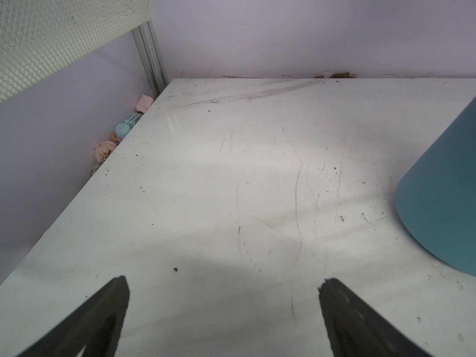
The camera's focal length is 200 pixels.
In this camera frame, is the blue vase above or below where the gripper is pointing, i.e. should it move up or down?
[A] down [B] up
B
Tell me how far into the scene the blue vase sits, measured from the camera.
[A] 268 mm [B] 1291 mm [C] 589 mm [D] 122 mm
D
How far should the hand move laterally to line up with the blue vase?
[A] left 140 mm [B] right 140 mm
B
